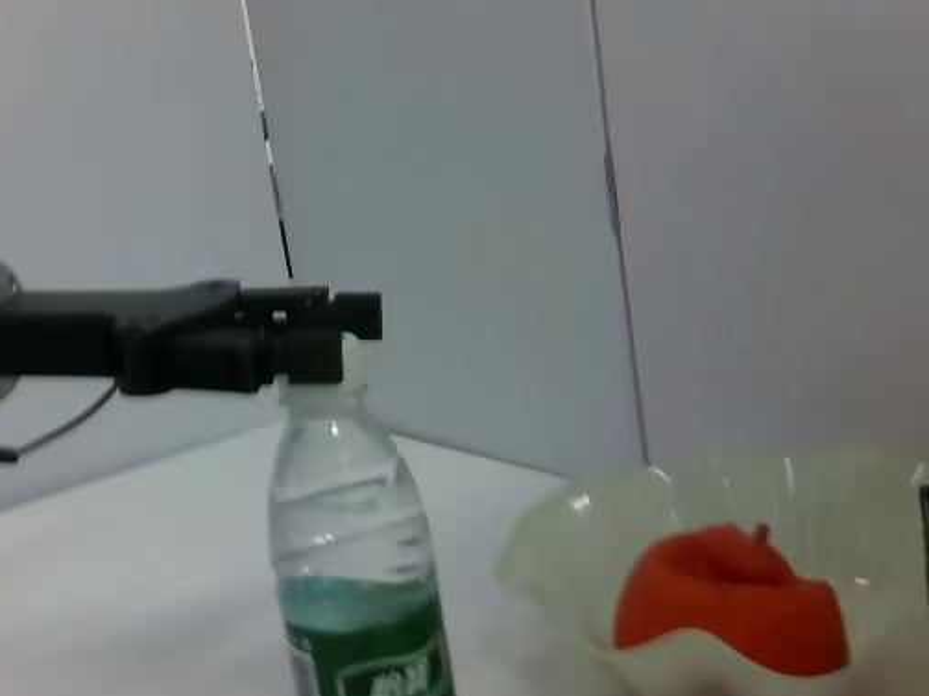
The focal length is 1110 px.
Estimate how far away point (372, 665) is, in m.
0.39
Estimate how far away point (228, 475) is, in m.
0.88
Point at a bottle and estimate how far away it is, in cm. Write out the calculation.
Pixel: (348, 523)
Edge pixels: (275, 564), (429, 538)
Span in pixels = √((429 - 275)² + (564 - 538)²) = 156 px
True span ≈ 5.7 cm
Depth = focal length × true span / span in pixels = 1110 × 5.7 / 156 = 40.6 cm
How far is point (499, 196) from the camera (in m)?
0.73
